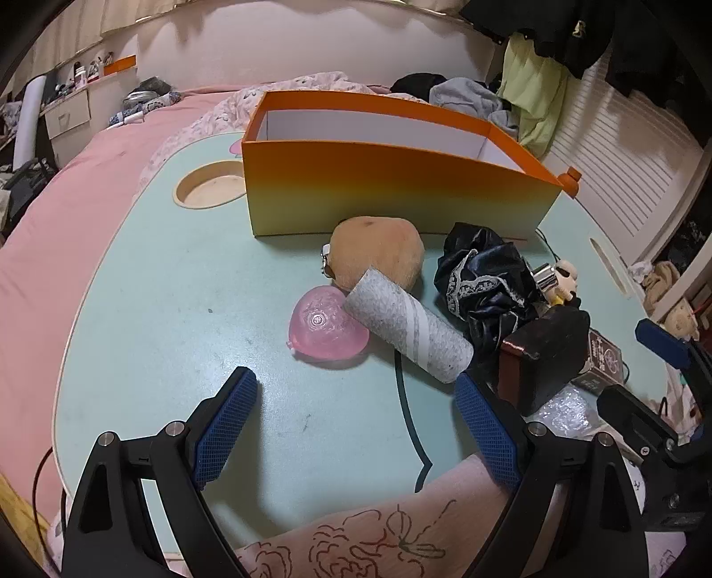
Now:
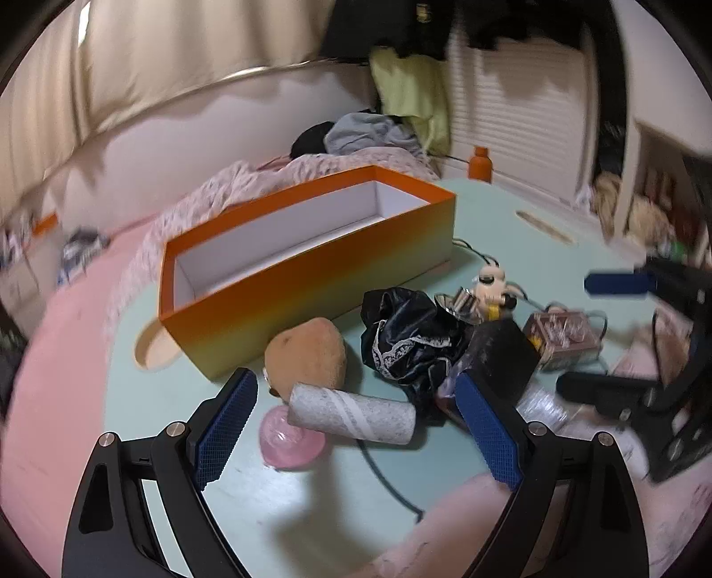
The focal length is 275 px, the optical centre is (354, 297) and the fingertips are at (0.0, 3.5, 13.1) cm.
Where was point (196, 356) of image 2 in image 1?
[256, 203]
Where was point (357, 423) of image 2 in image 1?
[419, 336]
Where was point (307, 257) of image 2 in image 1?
[415, 155]
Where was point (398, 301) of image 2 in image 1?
[491, 242]
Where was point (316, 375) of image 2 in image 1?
[390, 269]
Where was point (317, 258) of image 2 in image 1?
[424, 162]
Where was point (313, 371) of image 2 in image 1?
[389, 263]
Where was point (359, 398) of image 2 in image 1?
[428, 311]
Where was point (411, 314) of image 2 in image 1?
[502, 258]
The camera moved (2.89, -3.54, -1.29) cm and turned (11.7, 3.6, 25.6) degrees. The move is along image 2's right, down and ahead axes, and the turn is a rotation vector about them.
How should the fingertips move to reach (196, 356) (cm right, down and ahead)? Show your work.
Same point in image 1: (256, 203)
Lens distortion: too large to triangulate
Depth: about 16.3 cm
Right of the camera: about -10.8 cm
Down from the camera: about 4.1 cm
Offset = (right, down, depth) - fingertips = (-10.8, 4.1, 16.3) - (0.0, 3.5, 13.1) = (-10.8, 0.6, 3.2) cm
Would the fingertips close on that exact spot? no
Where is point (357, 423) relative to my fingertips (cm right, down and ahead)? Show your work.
Same point in image 1: (419, 336)
Lens distortion: small
Without the rotation = (419, 336) rotated by (-11.7, -3.6, -25.6) degrees = (427, 363)
Parallax in x = 427 - 357 = 70 px
Pixels from centre = 427 - 354 = 73 px
Depth = (focal length * move right - pixels from centre * move ahead) / parallax = (275 * 2.89 - 73 * (-1.29)) / 70 = (794.75 - (-94.17)) / 70 = 888.92 / 70 = 12.7 cm
Right of the camera: about 0.2 cm
Down from the camera: about 6.3 cm
Offset = (right, down, depth) - fingertips = (0.2, 6.3, 12.7) - (0.0, 3.5, 13.1) = (0.2, 2.8, -0.4) cm
Would the fingertips close on that exact spot? no
